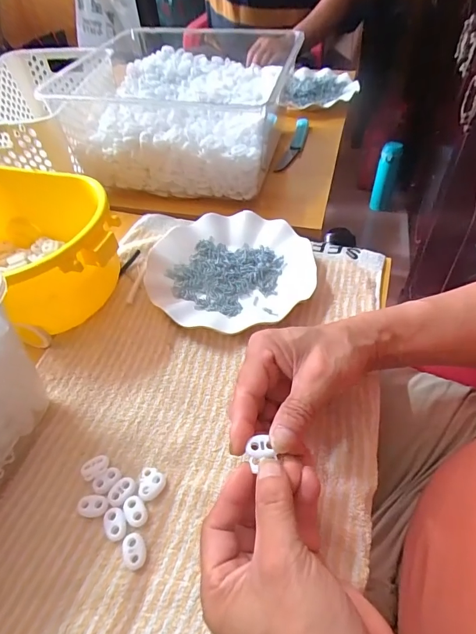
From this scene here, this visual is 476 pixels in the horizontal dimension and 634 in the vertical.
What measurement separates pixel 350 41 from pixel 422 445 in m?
1.762

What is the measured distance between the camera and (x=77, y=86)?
2.345ft

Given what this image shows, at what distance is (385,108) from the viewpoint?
1.422m

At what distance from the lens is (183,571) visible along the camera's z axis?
26.5 cm

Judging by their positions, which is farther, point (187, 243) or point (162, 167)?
point (162, 167)

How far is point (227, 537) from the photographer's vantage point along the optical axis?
234 millimetres

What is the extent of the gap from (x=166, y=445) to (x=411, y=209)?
129.9 centimetres

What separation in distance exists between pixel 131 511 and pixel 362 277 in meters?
0.323

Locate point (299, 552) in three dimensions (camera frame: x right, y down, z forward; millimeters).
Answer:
(32, 122, 200)

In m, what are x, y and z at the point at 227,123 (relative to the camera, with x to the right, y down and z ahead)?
(-0.015, -0.262, 0.523)

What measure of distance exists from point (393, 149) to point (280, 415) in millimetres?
1236

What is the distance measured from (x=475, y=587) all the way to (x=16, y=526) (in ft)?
1.012

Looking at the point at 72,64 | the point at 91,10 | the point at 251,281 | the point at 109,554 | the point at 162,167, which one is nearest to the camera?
the point at 109,554

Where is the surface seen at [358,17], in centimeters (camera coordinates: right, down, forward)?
(49.4, -122.7, 158.6)

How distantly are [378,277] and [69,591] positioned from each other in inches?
15.69

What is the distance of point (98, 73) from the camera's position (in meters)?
0.688

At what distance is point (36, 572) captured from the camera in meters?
0.275

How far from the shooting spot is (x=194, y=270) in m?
0.442

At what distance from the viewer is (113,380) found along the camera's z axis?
367 mm

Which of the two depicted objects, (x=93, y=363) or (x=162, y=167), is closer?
(x=93, y=363)

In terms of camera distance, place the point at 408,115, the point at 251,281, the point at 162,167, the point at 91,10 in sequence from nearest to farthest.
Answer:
the point at 251,281, the point at 162,167, the point at 408,115, the point at 91,10

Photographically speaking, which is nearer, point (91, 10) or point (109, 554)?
point (109, 554)

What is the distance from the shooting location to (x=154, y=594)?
0.258m
